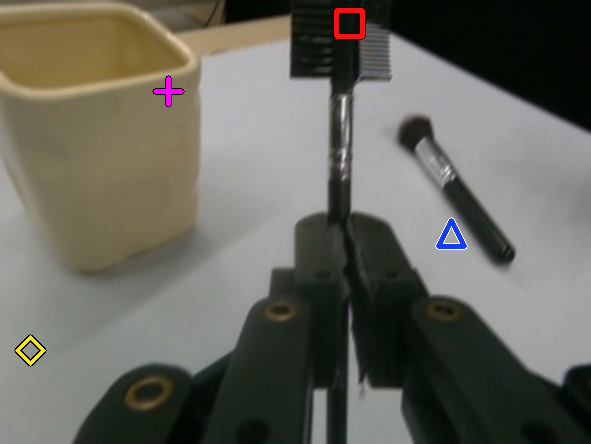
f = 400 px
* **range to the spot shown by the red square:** 0.084 m
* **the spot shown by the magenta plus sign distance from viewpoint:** 0.171 m
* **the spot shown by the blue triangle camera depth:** 0.297 m
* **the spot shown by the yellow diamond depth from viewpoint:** 0.186 m
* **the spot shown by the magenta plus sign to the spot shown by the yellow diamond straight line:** 0.134 m
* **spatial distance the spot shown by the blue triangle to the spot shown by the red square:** 0.243 m
